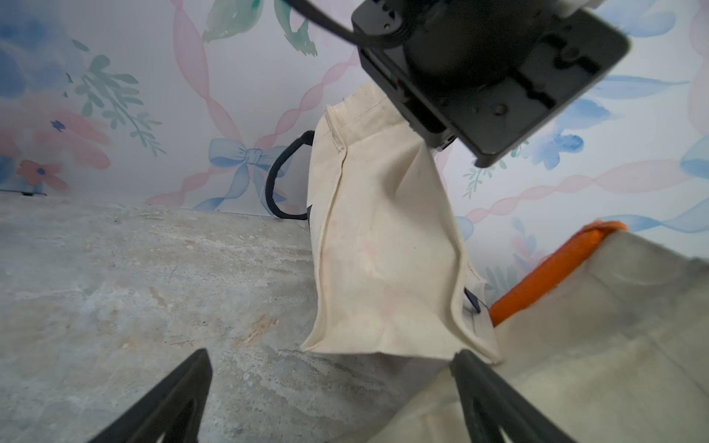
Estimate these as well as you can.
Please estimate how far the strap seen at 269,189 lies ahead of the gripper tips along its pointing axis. I'd say 13.1 in.
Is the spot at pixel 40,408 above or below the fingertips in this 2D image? The spot at pixel 40,408 appears below the fingertips in the 2D image.
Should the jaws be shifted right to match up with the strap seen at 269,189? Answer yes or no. No.
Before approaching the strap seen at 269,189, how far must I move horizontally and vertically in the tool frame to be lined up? Move 4.9 in to the left and 2.2 in down.
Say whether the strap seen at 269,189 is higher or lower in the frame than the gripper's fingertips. In the frame, the strap seen at 269,189 appears higher than the gripper's fingertips.
